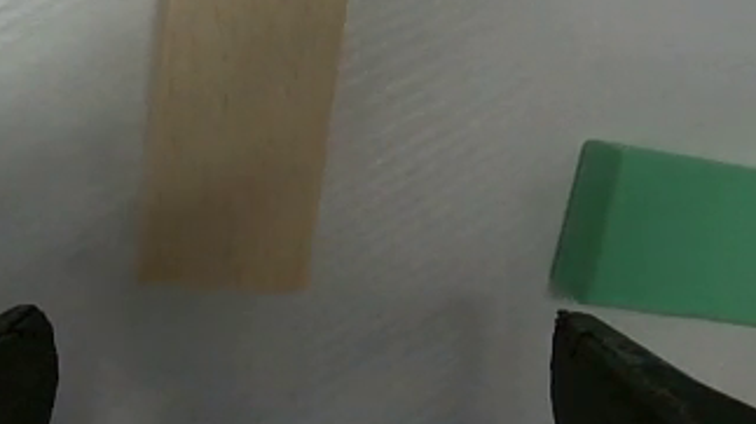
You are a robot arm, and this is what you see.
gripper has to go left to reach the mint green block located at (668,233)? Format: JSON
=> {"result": false}
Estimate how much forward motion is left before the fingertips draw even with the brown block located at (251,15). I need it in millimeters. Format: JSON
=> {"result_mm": 35}
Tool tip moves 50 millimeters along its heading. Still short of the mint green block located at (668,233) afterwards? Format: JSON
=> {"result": false}
